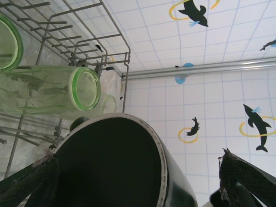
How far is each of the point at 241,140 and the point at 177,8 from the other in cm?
53.7

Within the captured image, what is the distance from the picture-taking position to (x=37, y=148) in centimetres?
35.8

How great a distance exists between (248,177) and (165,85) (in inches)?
29.29

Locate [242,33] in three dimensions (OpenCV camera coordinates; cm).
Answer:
(33.7, -22.7, 53.6)

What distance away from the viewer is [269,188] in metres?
0.06

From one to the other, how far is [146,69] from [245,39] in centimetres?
41.3

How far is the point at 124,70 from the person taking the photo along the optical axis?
824mm

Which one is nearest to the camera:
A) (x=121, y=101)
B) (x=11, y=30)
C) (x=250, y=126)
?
(x=11, y=30)

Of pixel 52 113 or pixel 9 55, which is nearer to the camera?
pixel 9 55

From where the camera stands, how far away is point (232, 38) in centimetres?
56.3

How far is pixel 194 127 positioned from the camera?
2.353ft

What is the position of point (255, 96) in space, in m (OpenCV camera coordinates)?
(0.474, -0.034, 0.672)

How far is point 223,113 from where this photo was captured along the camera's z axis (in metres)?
0.69

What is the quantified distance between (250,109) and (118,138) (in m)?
0.72

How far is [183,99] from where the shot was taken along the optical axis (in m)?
0.76

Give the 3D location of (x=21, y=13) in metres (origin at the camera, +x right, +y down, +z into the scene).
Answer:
(-0.226, -0.175, 0.324)

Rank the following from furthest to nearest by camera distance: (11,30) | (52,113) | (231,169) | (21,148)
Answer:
(21,148), (52,113), (11,30), (231,169)

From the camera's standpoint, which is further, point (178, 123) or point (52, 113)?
point (178, 123)

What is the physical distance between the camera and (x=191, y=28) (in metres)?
0.53

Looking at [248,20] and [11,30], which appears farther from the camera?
[248,20]

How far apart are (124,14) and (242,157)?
0.65 meters

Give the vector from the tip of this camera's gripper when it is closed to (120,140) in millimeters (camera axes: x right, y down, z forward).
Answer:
(-12, -10, 13)

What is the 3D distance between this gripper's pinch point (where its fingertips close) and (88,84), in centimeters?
17.1

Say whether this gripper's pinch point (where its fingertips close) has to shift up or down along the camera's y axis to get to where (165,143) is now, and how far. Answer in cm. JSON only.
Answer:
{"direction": "down", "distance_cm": 13.6}

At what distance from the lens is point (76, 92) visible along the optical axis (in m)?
0.21

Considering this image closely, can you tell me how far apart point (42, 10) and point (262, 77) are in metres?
0.79

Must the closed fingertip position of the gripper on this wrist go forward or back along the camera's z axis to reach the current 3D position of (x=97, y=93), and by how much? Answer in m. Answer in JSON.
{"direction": "forward", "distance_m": 0.164}
